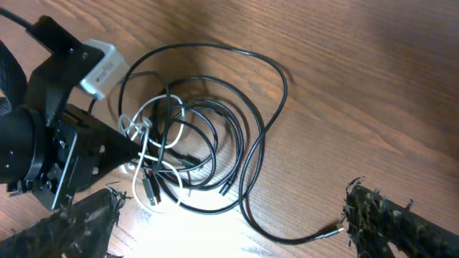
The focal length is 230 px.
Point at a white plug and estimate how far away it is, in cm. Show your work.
Pixel: (107, 72)
Edges: (81, 86), (114, 47)
Apparent size = √((114 - 81)² + (86 - 47)²) = 51 px
True size ≈ 4.0 cm
Distance from the camera = focal length × true size / apparent size = 230 × 4.0 / 51 = 18.0 cm
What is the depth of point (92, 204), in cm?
8.0
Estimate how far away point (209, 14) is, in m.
0.332
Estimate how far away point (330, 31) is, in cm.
30.2
